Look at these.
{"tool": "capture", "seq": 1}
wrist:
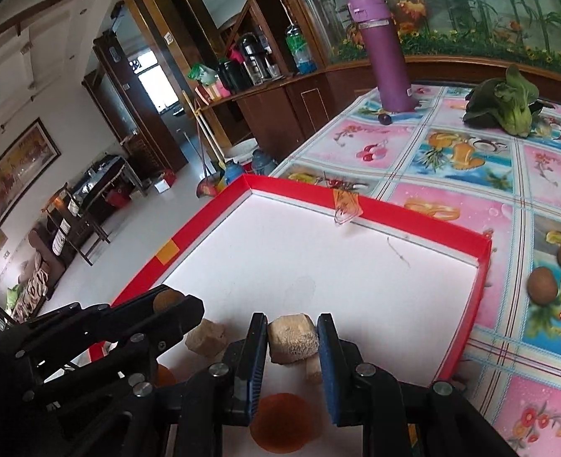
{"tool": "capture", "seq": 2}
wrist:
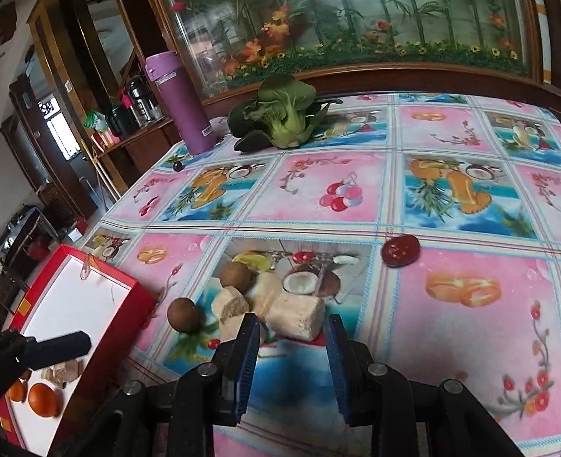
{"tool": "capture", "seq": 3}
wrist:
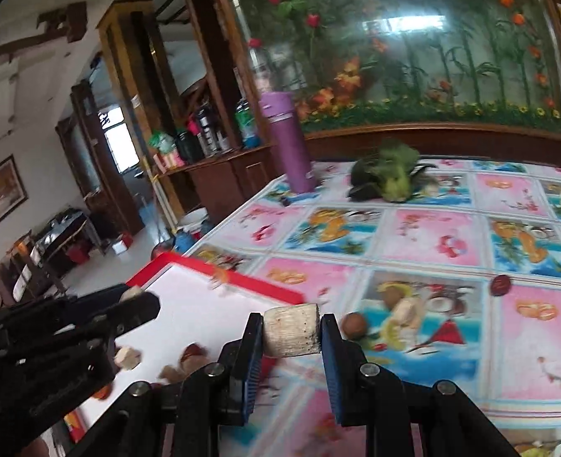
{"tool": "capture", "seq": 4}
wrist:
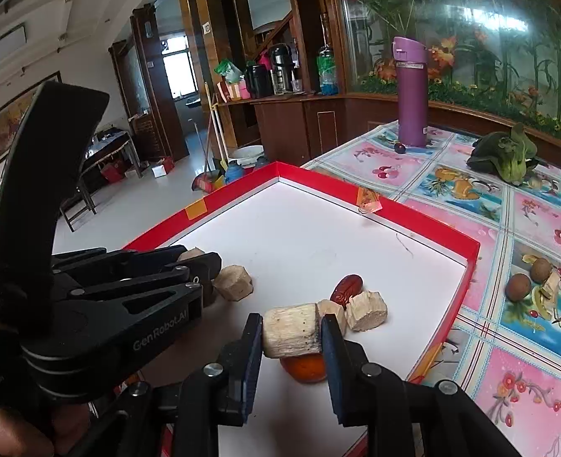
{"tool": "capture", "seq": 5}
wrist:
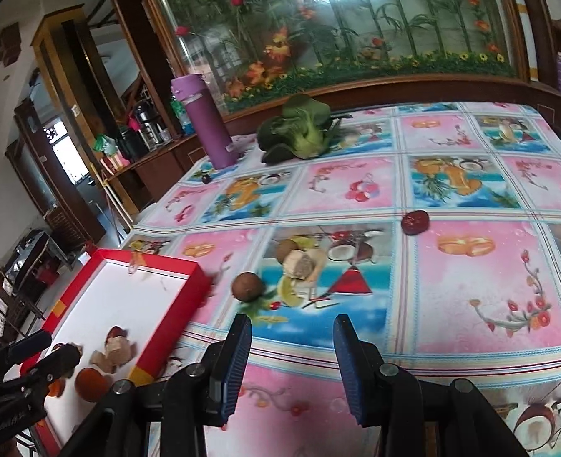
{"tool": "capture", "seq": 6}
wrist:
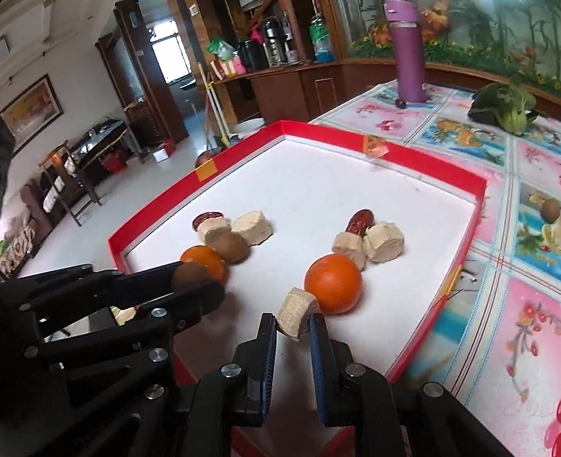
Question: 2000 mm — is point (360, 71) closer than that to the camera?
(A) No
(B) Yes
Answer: B

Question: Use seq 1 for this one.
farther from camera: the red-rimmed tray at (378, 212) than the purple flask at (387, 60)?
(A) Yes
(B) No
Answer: B

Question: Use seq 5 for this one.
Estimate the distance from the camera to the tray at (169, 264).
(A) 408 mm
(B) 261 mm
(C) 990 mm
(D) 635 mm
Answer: B

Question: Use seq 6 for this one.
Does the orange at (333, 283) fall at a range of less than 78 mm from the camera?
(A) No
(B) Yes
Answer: A

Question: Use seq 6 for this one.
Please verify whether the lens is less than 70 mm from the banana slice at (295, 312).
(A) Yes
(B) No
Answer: B

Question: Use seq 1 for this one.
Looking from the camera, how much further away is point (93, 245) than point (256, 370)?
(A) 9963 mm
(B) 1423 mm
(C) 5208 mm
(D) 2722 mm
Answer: D

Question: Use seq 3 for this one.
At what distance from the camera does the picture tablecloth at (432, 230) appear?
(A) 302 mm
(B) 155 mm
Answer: A

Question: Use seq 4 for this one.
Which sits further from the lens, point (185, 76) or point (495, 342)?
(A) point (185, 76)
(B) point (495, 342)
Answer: A

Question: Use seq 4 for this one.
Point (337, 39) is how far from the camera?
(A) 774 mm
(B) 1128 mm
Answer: B

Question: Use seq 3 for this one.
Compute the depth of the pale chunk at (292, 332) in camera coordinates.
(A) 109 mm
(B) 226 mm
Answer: A

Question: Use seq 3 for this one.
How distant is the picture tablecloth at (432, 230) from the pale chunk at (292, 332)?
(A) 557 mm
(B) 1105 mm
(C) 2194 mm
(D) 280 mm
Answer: D

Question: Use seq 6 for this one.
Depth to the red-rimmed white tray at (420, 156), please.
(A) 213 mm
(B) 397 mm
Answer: A

